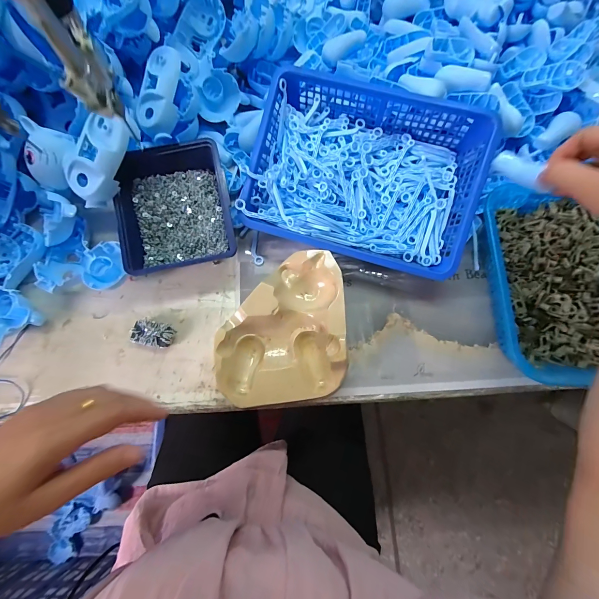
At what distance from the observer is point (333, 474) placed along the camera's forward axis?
0.451 metres

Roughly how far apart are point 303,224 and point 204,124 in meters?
0.244

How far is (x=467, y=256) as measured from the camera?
16.79 inches

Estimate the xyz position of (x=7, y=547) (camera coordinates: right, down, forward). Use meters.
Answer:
(-0.919, 0.782, 0.913)

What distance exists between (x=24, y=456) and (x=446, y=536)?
3.864 feet

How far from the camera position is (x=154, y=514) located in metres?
0.409

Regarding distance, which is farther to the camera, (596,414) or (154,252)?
(154,252)

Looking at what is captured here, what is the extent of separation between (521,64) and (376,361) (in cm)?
44.8

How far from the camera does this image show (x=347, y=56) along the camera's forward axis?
43.4 cm

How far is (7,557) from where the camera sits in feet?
3.003

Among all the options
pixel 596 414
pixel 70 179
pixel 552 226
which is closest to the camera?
pixel 596 414

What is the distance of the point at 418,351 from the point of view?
1.274 ft

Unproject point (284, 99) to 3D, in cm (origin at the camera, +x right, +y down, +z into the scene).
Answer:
(-2.1, -27.1, 39.2)

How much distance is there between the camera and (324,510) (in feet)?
1.303

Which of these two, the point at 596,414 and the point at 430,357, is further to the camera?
the point at 430,357

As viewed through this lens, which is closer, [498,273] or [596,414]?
[596,414]

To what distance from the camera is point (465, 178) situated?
1.249 feet

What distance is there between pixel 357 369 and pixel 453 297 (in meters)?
0.175

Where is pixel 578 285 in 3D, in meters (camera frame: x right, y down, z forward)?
(0.372, -0.018, 0.385)

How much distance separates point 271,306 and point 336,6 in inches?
18.77

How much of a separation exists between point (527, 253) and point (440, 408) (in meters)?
0.782

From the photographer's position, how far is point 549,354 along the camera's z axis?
1.213 feet

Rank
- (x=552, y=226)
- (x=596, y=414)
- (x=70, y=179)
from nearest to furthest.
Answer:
(x=596, y=414) → (x=70, y=179) → (x=552, y=226)
